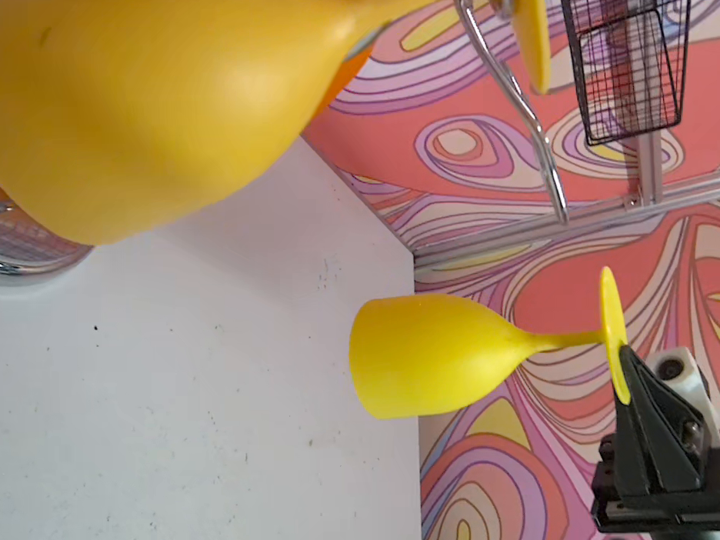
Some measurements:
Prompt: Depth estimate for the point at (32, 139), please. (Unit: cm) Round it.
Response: ~17cm

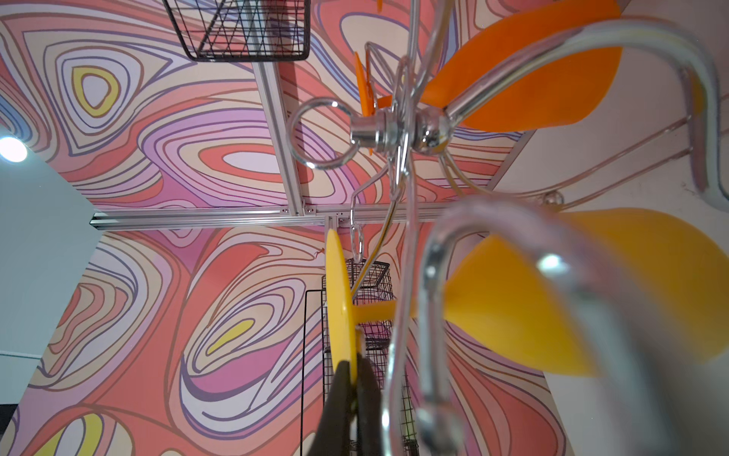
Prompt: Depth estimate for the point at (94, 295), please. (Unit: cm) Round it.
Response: ~56cm

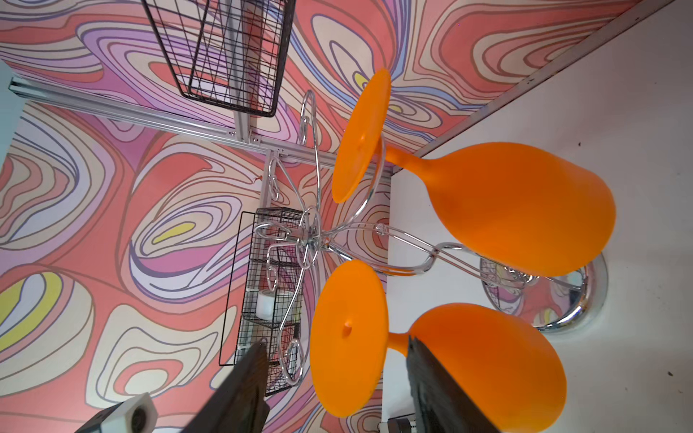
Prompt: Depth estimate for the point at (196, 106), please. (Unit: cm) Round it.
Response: ~60cm

